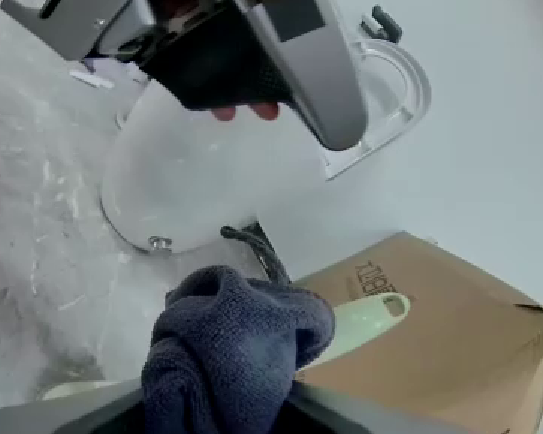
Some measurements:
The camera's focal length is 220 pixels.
**Question:** Estimate depth: the bunched cloth @ (226, 382). No need to be exact.
**Answer:** 57 millimeters

**Question:** How far away from the viewer does the point at (139, 150) sit? No need to be exact.
**Answer:** 358 millimeters

**Question:** Give the depth of the point at (430, 283) relative to the camera. No need to be exact.
**Answer:** 467 millimeters

**Question:** From where the camera is, is the point at (29, 280) the more distant one compared to the point at (38, 153)? (Y/N)
**Answer:** N

**Question:** Find the distance between the point at (74, 235) and the camera. No need to be exact.
**Answer:** 334 millimeters

**Question:** For this image, determine the depth of the point at (184, 190). No need to be exact.
**Answer:** 389 millimeters

**Question:** Along the viewing direction, how far away is the point at (307, 172)? No need to be exact.
**Answer:** 430 millimeters

